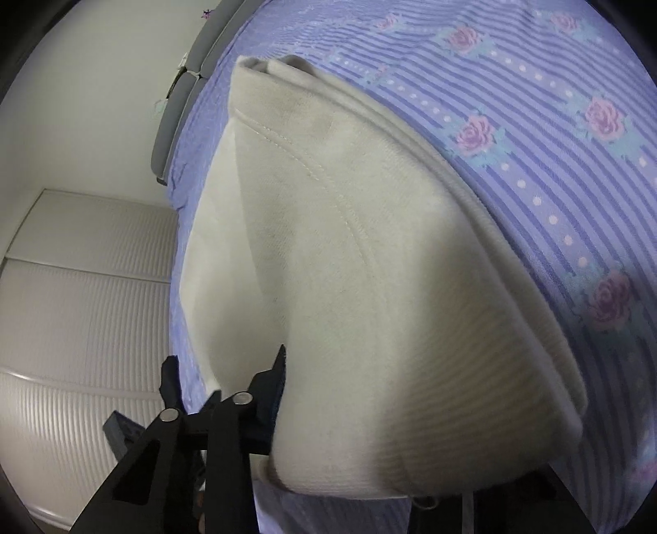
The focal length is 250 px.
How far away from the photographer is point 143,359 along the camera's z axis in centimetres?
121.0

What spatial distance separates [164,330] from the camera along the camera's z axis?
1422 mm

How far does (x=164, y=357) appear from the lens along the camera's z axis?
1314mm

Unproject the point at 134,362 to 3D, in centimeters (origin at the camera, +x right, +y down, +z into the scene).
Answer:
(-122.6, 49.4, 115.6)

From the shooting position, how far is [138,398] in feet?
3.419

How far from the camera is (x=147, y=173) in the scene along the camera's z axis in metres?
1.617

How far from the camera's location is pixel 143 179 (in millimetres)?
1645

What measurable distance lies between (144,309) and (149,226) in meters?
0.831

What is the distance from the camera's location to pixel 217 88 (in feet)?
2.929

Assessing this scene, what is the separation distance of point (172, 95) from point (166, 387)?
1797mm

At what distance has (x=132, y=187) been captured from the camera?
64.60 inches

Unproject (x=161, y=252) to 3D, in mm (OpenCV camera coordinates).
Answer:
(-1402, -250, 1721)

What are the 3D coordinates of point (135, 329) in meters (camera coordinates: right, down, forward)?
(-1.303, 0.308, 1.282)

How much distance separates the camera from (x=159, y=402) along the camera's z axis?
1.110 m

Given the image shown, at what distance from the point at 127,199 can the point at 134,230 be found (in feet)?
1.378
